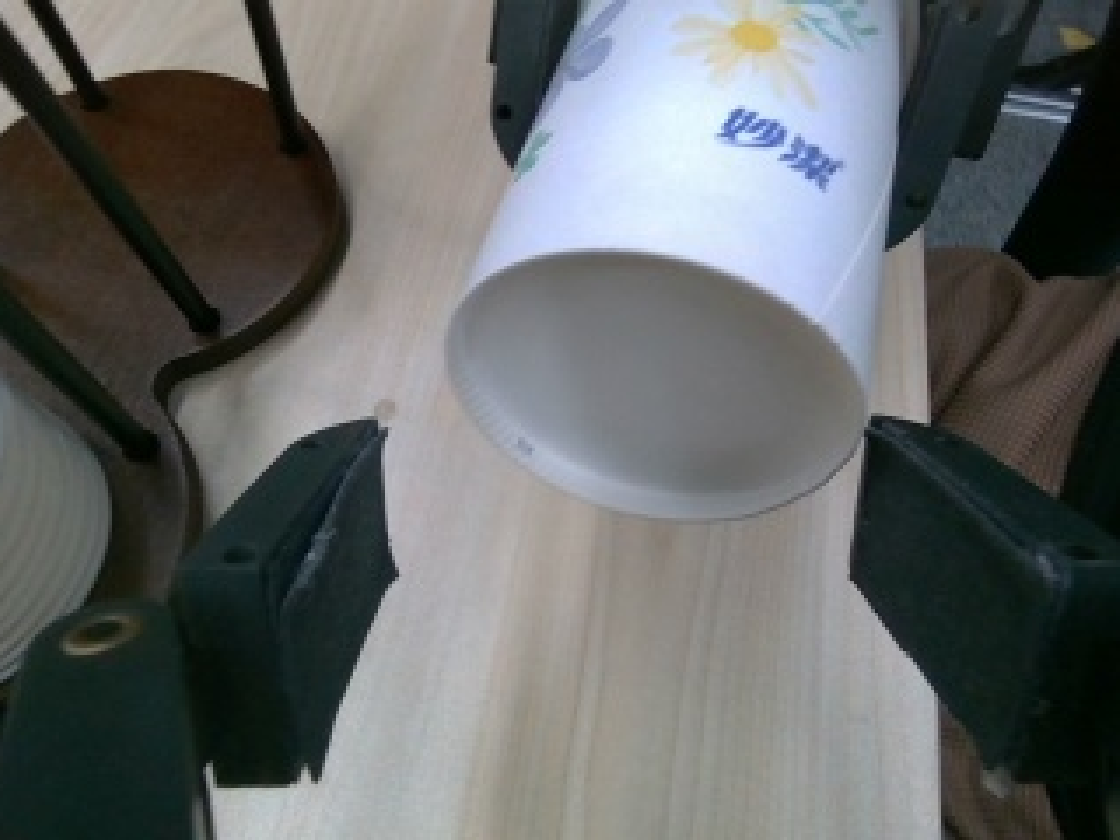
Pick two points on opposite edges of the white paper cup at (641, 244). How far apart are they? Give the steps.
Physical size: about 4.7 cm
Edges: (491, 228), (881, 270)
Size in the image = sqrt((881 - 491)^2 + (270 - 228)^2) = 392 px
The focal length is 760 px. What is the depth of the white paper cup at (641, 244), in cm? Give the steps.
Distance = focal length * physical size / size in the image = 760 * 4.7 / 392 = 9.1 cm
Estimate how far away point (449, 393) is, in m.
0.210
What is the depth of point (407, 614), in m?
0.184
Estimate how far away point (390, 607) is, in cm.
18.4
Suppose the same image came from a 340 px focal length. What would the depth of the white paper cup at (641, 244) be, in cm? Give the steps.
Distance = focal length * physical size / size in the image = 340 * 4.7 / 392 = 4.1 cm
